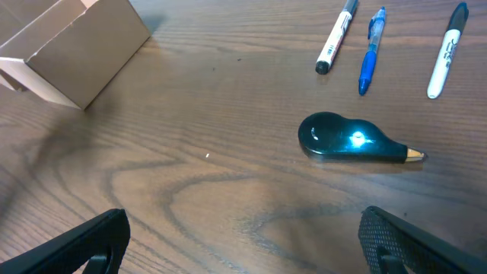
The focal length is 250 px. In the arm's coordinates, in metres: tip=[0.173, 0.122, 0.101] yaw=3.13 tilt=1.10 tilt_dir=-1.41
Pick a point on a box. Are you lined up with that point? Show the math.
Box: pixel (66, 53)
Spot straight below the gripper: (290, 272)
Error right in the picture ≈ -0.276 m
Error up in the picture ≈ 0.274 m
Picture right, in the arm's axes = (cos(yaw), sin(yaw)) = (cos(3.13), sin(3.13)) = (-1.000, 0.012)
Picture up, in the arm's axes = (-sin(yaw), cos(yaw)) = (-0.012, -1.000)
Move = error right × picture right + error up × picture up = -0.276 × (-1.000, 0.012) + 0.274 × (-0.012, -1.000) = (0.273, -0.277) m
Goal = tip + move = (0.173, 0.122) + (0.273, -0.277) = (0.446, -0.155) m
Distance to move = √(0.273² + (-0.277)²) = 0.389 m
Lined up (within 0.02 m)? 0.389 ≥ 0.02, so no
